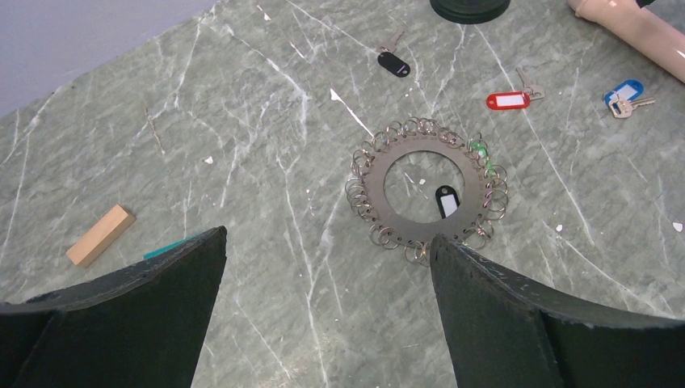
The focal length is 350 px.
If this photo were placed immediately to the left of another photo, would the blue-tagged key at [628, 90] be closer to the join than to this photo's outer edge? yes
To get the red-tagged key at [512, 100] sliding away from the blue-tagged key at [628, 90], which side of it do I hit, right or left, camera view? right
